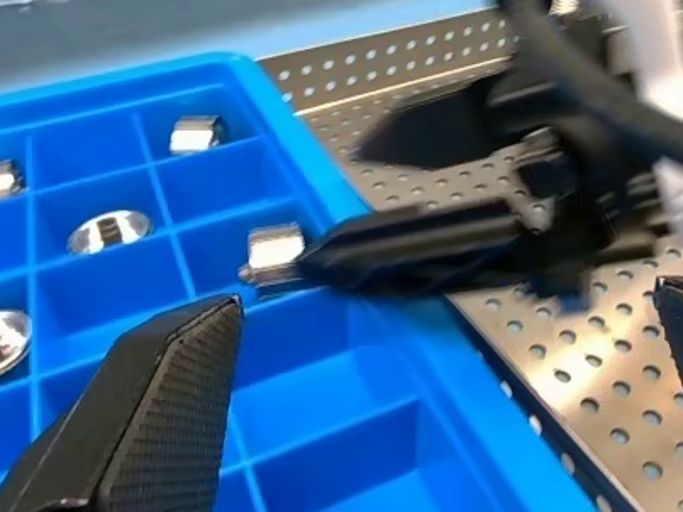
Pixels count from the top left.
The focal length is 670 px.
How far back is the surface at <36, 109> relative to the surface at <11, 285>, as seen by the camera?
roughly 5.9 cm

How far back is the surface at <446, 33> relative to the surface at <483, 416>, as seen by the camera?
roughly 31.3 cm

How far back is the surface at <585, 343> relative to the surface at <370, 422>, as seen by the camera?
roughly 8.0 cm

How far is it from the surface at <112, 302> over to the surface at <36, 109>?
roughly 10.6 cm

Estimate depth: the surface at <112, 302>.
roughly 25.0 cm

